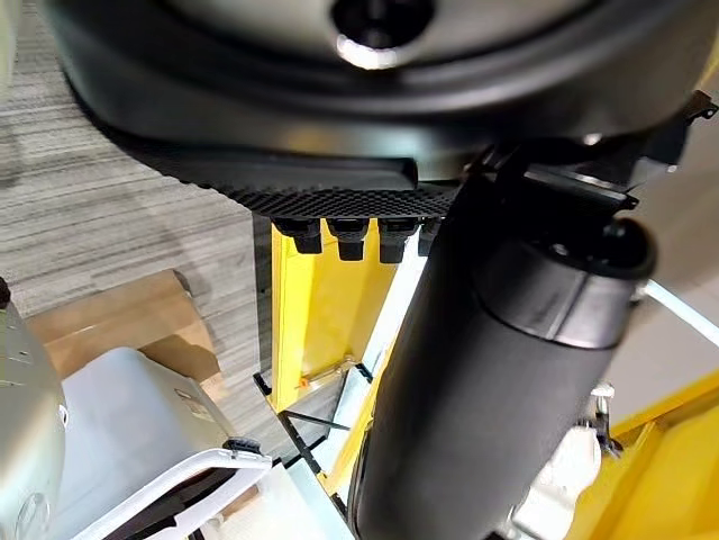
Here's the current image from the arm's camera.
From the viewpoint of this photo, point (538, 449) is 6.0 centimetres away.
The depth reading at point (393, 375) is 7.0 centimetres.
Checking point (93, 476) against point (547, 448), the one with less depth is point (547, 448).
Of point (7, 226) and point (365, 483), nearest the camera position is point (365, 483).
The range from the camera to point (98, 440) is 61.4 centimetres.
